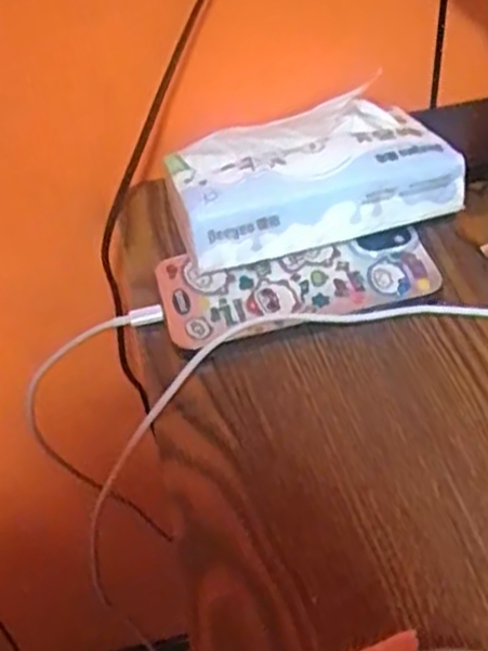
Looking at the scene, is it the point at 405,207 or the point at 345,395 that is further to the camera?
the point at 405,207

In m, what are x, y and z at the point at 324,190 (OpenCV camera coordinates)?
(0.040, -0.068, 0.404)

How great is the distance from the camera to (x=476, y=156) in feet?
1.545

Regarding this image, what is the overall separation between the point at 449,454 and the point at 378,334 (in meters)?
0.075

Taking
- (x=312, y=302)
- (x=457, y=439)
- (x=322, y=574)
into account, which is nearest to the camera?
(x=322, y=574)

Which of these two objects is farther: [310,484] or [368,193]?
[368,193]

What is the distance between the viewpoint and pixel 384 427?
36.2cm

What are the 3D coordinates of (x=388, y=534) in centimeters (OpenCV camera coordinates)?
(5.9, 8.5, 32.8)

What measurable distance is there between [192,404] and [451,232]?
17.3 cm

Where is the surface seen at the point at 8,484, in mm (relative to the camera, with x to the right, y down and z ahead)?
(-224, 151, 771)

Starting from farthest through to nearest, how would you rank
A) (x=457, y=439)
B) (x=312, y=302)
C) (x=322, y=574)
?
(x=312, y=302) → (x=457, y=439) → (x=322, y=574)

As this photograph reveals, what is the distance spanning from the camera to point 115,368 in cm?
59.1

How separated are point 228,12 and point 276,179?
0.307 feet

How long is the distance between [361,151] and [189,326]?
127 millimetres

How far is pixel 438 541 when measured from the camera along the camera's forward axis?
12.74 inches

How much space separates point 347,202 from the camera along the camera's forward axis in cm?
40.8

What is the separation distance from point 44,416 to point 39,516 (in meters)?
0.230

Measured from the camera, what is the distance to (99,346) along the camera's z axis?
572mm

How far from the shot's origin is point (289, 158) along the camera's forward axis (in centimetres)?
41.3

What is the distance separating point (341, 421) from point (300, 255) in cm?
10.0

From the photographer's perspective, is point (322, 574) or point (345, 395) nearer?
point (322, 574)

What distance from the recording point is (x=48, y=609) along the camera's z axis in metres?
0.861

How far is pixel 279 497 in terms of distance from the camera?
0.344 metres
